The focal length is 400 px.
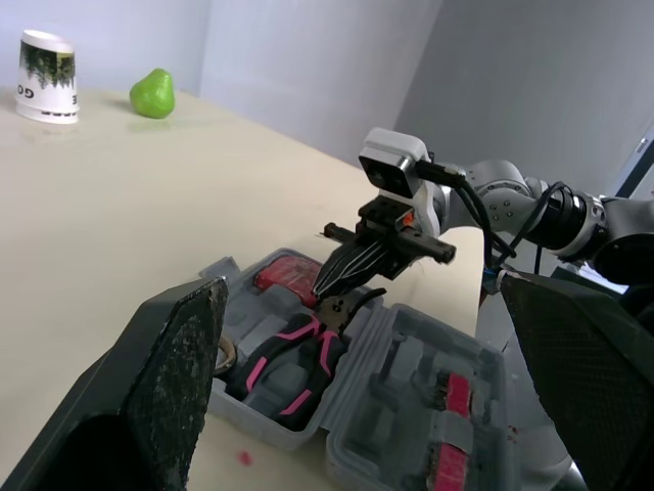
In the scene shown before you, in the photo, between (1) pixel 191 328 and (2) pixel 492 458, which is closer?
(1) pixel 191 328

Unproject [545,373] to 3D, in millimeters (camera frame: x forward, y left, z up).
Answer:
(83, -44, -27)

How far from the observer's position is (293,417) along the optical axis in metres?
0.244

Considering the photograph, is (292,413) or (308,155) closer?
(292,413)

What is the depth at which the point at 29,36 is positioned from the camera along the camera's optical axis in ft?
1.756

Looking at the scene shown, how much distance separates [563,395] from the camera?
0.076 m

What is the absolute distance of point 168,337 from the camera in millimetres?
66

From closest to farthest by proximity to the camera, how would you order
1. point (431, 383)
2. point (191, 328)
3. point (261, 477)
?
point (191, 328) → point (261, 477) → point (431, 383)

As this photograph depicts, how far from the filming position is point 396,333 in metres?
0.348

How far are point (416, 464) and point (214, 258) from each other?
25.7cm

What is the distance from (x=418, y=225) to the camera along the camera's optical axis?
0.341 m

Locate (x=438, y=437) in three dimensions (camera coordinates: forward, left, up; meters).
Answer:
(0.256, -0.068, -0.123)

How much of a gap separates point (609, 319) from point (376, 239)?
10.73 inches

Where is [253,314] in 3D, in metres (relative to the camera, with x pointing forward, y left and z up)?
(0.322, 0.063, -0.055)

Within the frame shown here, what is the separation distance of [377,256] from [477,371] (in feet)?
0.421

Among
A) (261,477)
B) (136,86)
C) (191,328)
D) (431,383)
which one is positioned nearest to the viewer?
(191,328)

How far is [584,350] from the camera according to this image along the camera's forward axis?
70 millimetres

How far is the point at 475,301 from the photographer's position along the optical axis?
1.533 feet

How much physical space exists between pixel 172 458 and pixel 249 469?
0.584 ft

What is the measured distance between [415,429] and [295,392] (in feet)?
0.271

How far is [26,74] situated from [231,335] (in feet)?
1.756

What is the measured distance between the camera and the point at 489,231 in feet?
1.221

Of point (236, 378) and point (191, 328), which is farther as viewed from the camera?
point (236, 378)
